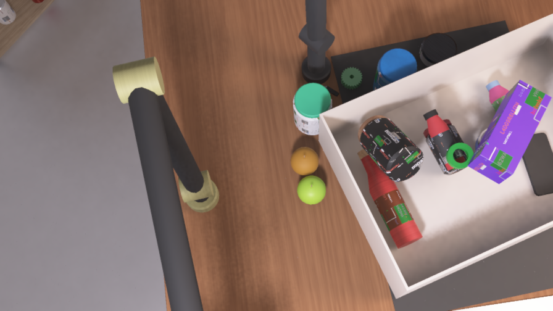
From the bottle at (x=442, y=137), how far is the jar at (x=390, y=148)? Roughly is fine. 13 cm
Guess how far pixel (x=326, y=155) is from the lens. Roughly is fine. 149 cm
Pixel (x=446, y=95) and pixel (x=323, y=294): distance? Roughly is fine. 55 cm
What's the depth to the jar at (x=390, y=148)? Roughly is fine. 133 cm
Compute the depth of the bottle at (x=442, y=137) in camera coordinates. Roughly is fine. 137 cm
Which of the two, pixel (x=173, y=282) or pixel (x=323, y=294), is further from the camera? Pixel (x=323, y=294)
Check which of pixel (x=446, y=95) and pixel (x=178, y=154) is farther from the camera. Pixel (x=446, y=95)
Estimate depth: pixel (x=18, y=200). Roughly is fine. 241 cm
